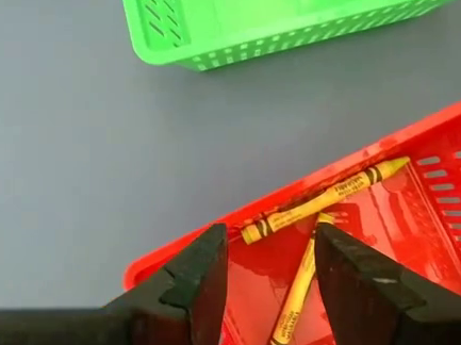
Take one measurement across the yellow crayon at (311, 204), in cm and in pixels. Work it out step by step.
Real size ≈ 9.1 cm
Edges: (243, 237), (408, 158)
Size in pixels = √((408 - 243)² + (237 - 158)²) = 183 px
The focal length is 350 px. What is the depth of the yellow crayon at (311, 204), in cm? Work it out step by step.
Distance = focal length × real size / size in pixels = 350 × 9.1 / 183 = 17.4 cm
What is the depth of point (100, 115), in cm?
18.7
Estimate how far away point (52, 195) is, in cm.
18.9
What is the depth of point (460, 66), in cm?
17.7
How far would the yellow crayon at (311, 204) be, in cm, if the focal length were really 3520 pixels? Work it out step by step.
Distance = focal length × real size / size in pixels = 3520 × 9.1 / 183 = 175.0 cm
